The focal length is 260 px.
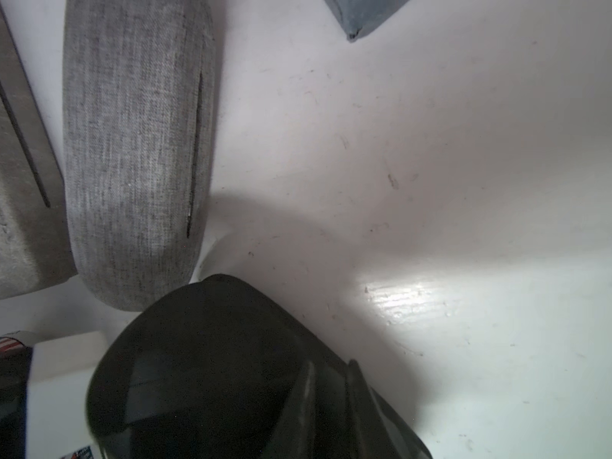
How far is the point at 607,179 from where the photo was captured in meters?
0.10

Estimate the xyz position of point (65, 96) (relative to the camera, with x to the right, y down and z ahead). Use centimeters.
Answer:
(-10.5, -5.5, 12.1)

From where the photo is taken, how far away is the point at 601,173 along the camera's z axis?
105 millimetres

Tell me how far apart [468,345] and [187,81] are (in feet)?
0.61

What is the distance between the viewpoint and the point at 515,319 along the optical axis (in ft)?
0.41

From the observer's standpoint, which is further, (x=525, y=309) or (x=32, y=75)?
(x=32, y=75)

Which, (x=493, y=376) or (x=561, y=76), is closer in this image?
(x=561, y=76)

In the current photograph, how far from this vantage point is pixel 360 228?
0.14 m

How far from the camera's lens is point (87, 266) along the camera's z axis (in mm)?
141

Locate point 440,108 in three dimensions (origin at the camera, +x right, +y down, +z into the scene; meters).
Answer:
(0.063, -0.053, 0.115)

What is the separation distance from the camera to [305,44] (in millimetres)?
124

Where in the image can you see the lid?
(204, 365)

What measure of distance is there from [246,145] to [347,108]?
0.186ft

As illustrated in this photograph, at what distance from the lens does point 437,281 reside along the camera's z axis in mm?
132

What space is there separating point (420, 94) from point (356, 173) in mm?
45

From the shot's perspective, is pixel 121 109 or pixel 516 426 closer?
pixel 121 109

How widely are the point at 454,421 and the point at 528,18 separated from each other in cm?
19.5

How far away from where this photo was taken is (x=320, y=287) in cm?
15.0
